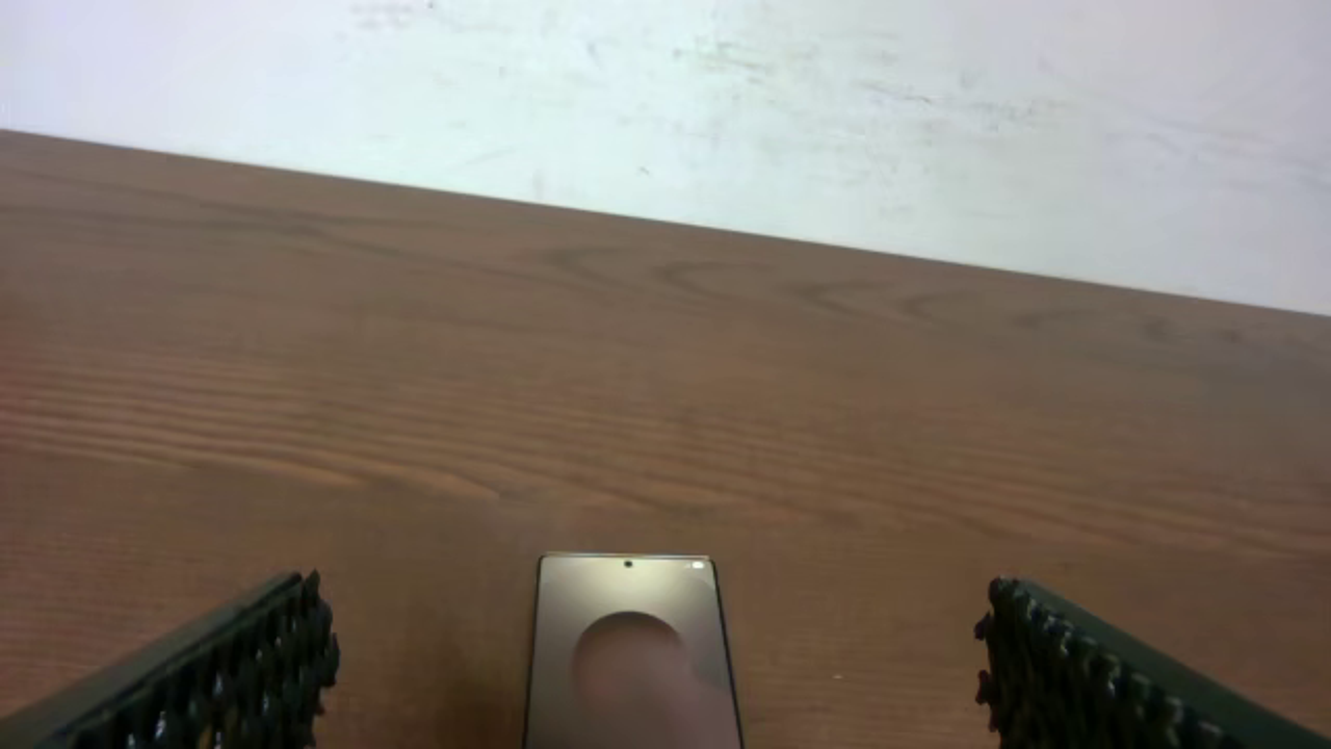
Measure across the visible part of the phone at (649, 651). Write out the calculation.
Actual size ~ 7.7 cm
Opposite edges: (533, 651), (726, 651)
Size in the image = 726 - 533 = 193 px
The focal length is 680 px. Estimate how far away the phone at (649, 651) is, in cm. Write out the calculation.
Distance from the camera = focal length * actual size / size in the image = 680 * 7.7 / 193 = 27.1 cm
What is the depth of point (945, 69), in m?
0.534
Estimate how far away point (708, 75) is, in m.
0.528
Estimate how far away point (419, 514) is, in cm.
30.4
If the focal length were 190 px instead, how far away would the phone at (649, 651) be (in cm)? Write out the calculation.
Distance from the camera = focal length * actual size / size in the image = 190 * 7.7 / 193 = 7.6 cm
